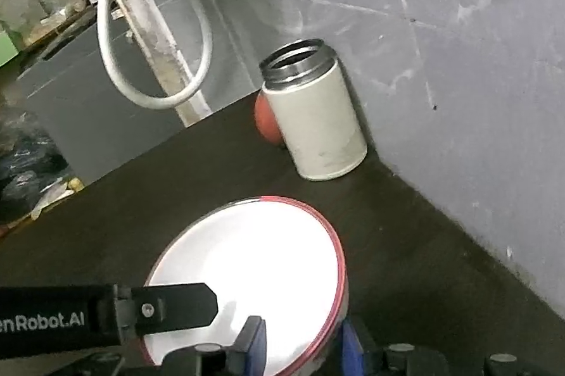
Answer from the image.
the white canister est. width = 6.3 centimetres.
the white canister z distance from camera = 35.3 centimetres.
the white canister overall length = 12.2 centimetres.
